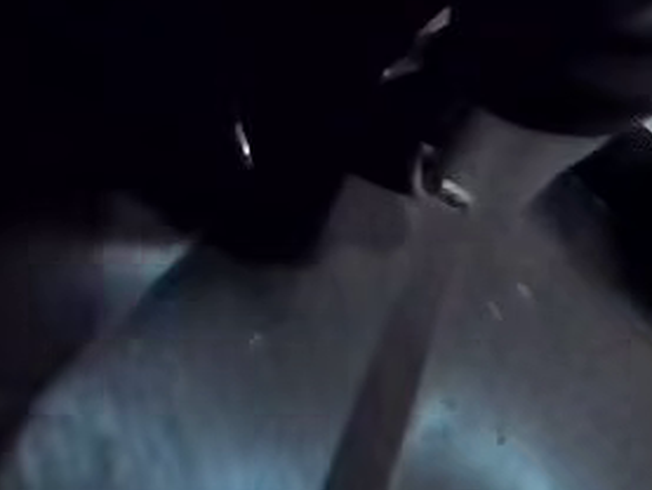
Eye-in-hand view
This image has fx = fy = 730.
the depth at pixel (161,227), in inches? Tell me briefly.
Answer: From the lens, pixel (161,227) is about 2.9 in away.
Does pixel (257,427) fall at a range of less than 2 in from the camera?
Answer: No
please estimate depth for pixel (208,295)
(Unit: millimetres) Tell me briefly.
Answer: The z-distance from the camera to pixel (208,295) is 74 mm.
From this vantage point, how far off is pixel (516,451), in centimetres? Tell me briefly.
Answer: In camera coordinates, pixel (516,451) has a depth of 9.0 cm.
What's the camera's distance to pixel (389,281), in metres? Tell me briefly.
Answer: The z-distance from the camera to pixel (389,281) is 0.087 m.
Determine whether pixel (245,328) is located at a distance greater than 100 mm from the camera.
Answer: No
